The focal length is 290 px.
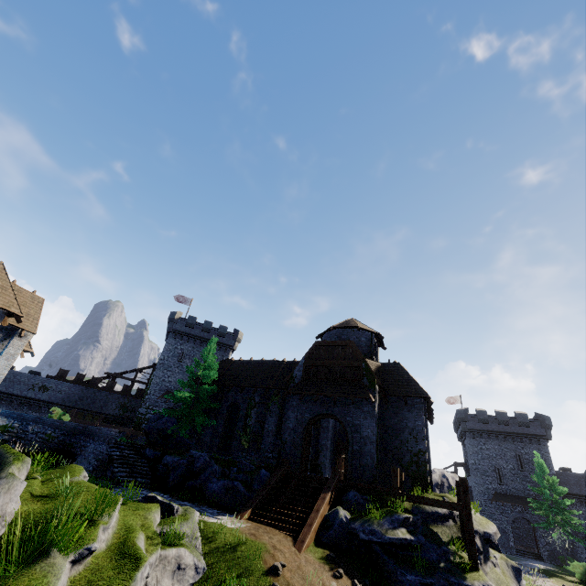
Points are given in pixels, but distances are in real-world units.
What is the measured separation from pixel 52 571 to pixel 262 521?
30.3 ft

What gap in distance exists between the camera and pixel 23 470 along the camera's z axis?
6.35 meters

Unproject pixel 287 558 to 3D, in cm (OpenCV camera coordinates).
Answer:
(-17, 908, 1000)

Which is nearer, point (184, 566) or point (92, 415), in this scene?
point (184, 566)

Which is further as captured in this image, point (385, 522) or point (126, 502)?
point (385, 522)

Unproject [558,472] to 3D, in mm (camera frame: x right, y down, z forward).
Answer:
(37120, 25068, 41031)

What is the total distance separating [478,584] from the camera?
36.2ft

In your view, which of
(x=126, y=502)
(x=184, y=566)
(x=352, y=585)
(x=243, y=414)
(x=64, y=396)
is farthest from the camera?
(x=64, y=396)

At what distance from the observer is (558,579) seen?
2530cm

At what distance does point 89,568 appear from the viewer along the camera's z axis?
5.94 meters

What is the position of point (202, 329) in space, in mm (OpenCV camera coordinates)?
(-14217, 5701, 46188)

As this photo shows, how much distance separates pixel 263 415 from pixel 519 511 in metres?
39.8

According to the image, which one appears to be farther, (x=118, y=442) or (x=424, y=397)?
(x=424, y=397)

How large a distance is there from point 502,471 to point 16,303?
58.0 metres

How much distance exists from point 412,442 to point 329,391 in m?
6.53

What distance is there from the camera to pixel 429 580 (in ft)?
35.2

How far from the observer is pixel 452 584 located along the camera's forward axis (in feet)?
35.8

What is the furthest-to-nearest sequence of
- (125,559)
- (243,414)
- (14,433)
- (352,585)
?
1. (243,414)
2. (14,433)
3. (352,585)
4. (125,559)

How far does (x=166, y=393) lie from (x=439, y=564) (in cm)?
3766

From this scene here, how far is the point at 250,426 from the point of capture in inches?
960

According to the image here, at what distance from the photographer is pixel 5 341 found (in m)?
20.9

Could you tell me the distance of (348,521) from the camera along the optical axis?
12.6 metres

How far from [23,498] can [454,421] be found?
60212mm
